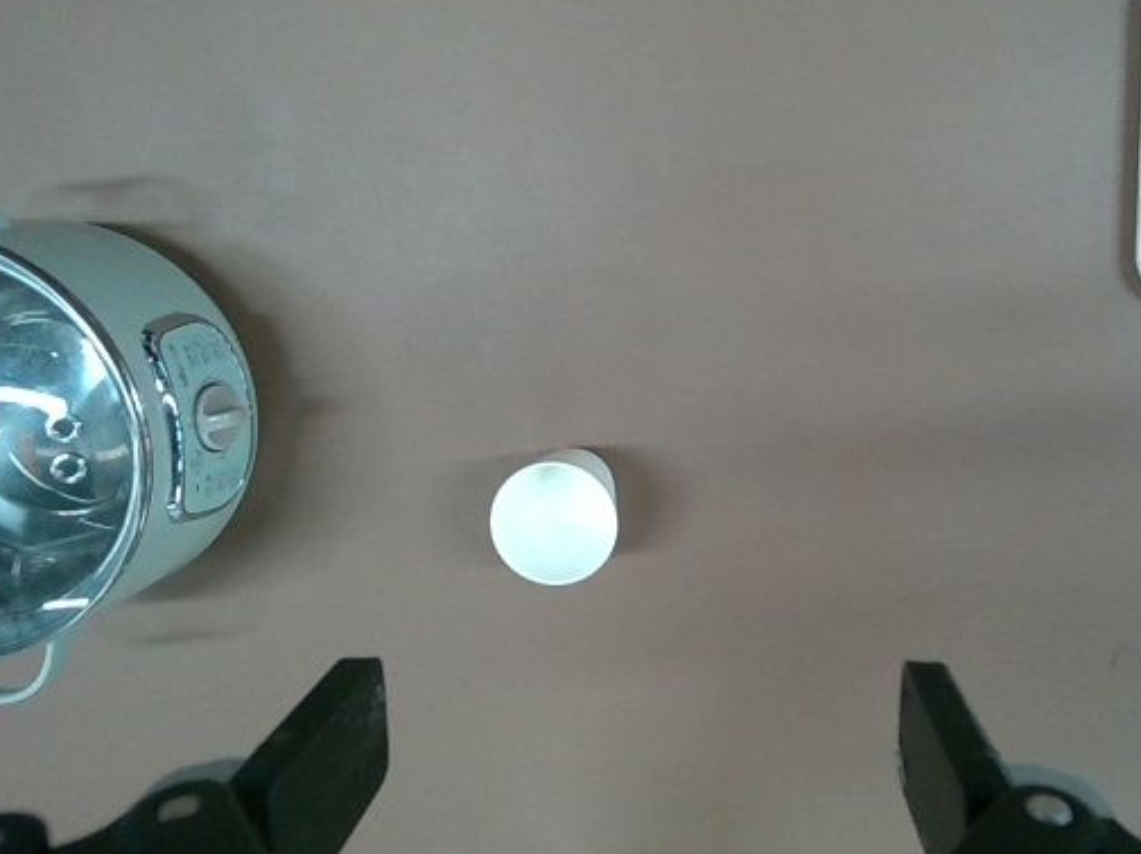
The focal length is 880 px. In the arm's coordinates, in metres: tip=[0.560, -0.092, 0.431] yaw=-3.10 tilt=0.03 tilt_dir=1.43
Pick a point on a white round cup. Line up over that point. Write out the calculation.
White round cup: pixel (552, 513)
Going straight down, the gripper lands at: (687, 396)
Error right in the picture ≈ -0.078 m
Error up in the picture ≈ -0.057 m
Picture right, in the arm's axes = (cos(yaw), sin(yaw)) = (cos(-3.10), sin(-3.10)) = (-0.999, -0.042)
Picture up, in the arm's axes = (-sin(yaw), cos(yaw)) = (0.042, -0.999)
Move = error right · picture right + error up · picture up = -0.078 · (-0.999, -0.042) + (-0.057) · (0.042, -0.999) = (0.076, 0.060) m
Goal = tip + move = (0.560, -0.092) + (0.076, 0.060) = (0.636, -0.032) m
Distance to move = √(0.076² + 0.060²) = 0.097 m
Lined up before moving (within 0.02 m)? 0.097 ≥ 0.02, so no
